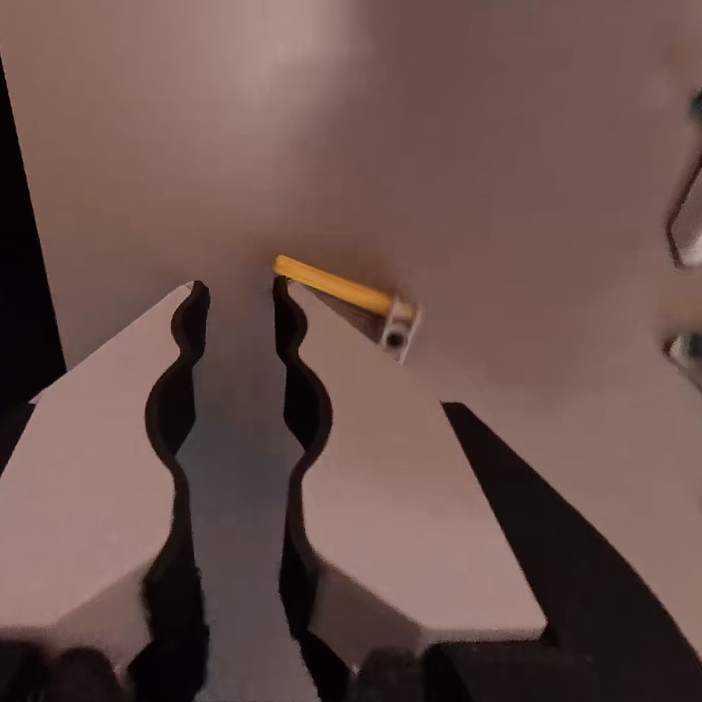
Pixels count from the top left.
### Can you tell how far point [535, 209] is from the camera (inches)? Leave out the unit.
6.9

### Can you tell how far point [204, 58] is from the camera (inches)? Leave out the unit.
6.0

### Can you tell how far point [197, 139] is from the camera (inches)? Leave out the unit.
5.9

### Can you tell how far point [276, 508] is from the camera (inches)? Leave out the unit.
6.2

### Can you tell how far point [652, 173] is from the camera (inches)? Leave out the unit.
7.3

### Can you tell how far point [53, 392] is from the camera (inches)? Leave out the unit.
3.5

